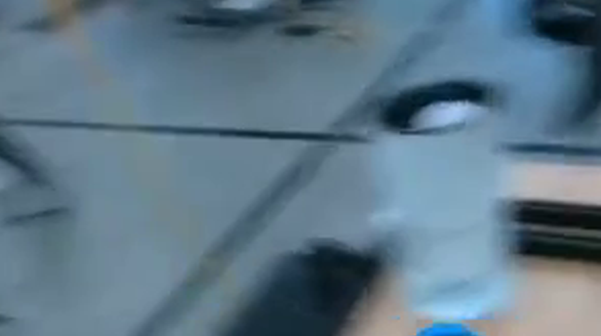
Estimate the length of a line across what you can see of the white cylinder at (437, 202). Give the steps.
True size ≈ 9.4 cm
Edge pixels: (386, 208), (500, 196)
Size in the image = √((500 - 386)² + (208 - 196)²) = 115 px
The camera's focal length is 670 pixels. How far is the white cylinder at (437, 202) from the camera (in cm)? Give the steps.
Distance from the camera = focal length · true size / size in the image = 670 · 9.4 / 115 = 54.8 cm
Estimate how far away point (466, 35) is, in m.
3.63
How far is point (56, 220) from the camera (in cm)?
280.2
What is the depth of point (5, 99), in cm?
421.7
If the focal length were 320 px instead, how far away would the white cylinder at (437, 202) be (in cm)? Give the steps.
Distance from the camera = focal length · true size / size in the image = 320 · 9.4 / 115 = 26.2 cm
